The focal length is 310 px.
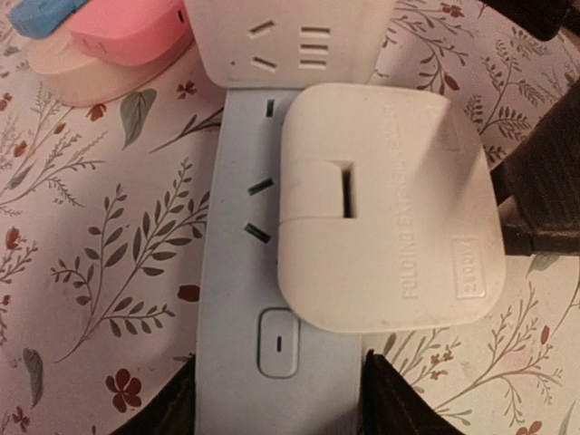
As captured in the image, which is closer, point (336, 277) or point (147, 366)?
point (336, 277)

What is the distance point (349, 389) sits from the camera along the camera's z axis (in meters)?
0.067

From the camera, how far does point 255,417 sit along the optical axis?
0.213ft

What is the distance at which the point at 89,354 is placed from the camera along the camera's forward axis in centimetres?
9.6

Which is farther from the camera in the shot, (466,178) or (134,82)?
(134,82)

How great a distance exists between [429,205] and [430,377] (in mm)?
70

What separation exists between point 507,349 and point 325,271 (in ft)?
0.319

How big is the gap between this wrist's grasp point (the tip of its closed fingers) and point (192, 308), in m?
0.040

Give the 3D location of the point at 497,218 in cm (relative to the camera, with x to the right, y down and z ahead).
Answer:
(5.3, 0.1, 6.5)

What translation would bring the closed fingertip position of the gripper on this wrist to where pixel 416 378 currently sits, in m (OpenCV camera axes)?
(0.046, 0.008, 0.000)

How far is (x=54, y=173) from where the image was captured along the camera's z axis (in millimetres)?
121

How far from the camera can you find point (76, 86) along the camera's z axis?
11.6 centimetres

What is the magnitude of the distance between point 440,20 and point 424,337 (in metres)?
0.184

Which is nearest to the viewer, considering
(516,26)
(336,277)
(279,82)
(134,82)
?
(336,277)

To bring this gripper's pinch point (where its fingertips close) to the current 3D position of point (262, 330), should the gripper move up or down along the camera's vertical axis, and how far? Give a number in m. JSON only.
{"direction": "up", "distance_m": 0.023}

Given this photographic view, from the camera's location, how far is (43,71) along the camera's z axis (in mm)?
108

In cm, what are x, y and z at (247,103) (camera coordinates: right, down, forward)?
(-1.2, -3.5, 9.3)

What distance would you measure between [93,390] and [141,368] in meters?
0.026

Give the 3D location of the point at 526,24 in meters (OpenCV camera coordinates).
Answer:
(0.107, -0.085, 0.091)

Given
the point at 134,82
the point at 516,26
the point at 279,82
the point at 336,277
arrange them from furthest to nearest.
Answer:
the point at 516,26 → the point at 134,82 → the point at 279,82 → the point at 336,277

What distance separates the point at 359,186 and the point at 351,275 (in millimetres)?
20

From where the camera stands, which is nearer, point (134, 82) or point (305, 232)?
point (305, 232)

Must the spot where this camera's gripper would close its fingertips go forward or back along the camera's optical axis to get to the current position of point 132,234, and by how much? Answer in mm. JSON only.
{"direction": "forward", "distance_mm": 18}

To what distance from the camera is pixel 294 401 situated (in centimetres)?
6.6

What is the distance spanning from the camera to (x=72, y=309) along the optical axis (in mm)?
101

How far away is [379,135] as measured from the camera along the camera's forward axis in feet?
0.239

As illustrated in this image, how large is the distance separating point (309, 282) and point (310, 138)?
0.034 m
